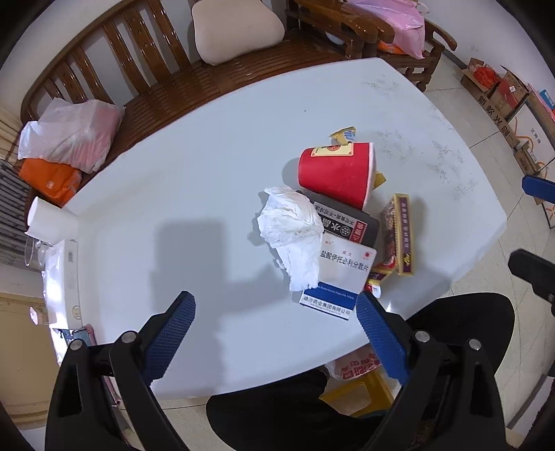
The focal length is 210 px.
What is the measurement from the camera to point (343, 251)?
0.208 m

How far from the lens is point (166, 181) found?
0.311 meters

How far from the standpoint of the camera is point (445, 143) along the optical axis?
0.268 meters

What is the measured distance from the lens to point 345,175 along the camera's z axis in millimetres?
216

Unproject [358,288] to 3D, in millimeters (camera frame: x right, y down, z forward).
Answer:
(87, 57, 206)

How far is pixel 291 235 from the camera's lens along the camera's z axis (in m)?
0.208

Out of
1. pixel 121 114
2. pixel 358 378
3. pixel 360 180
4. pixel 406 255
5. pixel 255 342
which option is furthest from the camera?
pixel 121 114

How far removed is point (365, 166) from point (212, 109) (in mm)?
306

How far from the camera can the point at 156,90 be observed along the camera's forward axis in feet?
2.481

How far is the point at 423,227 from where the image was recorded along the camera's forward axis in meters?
0.243

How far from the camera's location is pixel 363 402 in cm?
45.6

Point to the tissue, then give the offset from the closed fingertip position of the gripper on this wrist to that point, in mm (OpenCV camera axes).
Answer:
(291, 226), offset (17, -42, 80)

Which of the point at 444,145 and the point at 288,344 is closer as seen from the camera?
the point at 288,344

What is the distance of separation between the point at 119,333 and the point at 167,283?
142 millimetres

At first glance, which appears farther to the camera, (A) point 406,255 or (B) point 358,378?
(B) point 358,378

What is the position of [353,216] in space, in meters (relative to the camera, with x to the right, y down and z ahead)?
(0.090, -0.020, 0.233)

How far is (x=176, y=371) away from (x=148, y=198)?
275 mm

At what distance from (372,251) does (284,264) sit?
95 mm
